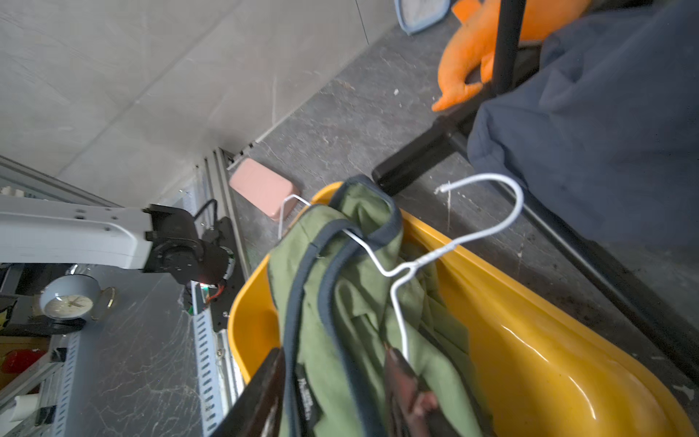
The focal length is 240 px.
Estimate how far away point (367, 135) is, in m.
0.428
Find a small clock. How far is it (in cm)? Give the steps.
Position in the image: (69, 296)
Edges: (65, 276), (75, 318)
Apparent size = sqrt((75 - 65)**2 + (318 - 276)**2) = 43 px
Physical size ~ 9.0 cm
Depth = focal length * physical size / apparent size = 240 * 9.0 / 43 = 50.2 cm
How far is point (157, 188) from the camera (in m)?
0.623
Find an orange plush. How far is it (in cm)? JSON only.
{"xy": [469, 50], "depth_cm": 34.6}
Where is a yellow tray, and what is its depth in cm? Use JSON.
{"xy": [561, 383], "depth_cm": 21.4}
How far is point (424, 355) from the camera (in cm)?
17.6
